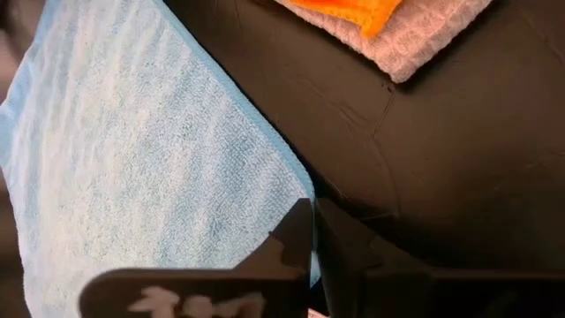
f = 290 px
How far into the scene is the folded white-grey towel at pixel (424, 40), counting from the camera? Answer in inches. 3.6 in
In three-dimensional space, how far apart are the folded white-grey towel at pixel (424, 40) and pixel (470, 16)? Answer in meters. 0.015 m
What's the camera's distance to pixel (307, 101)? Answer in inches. 5.0 in
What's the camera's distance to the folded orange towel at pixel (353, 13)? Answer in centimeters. 9.7 cm
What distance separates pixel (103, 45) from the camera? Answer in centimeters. 23.1 cm
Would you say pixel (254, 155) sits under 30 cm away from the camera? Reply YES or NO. YES
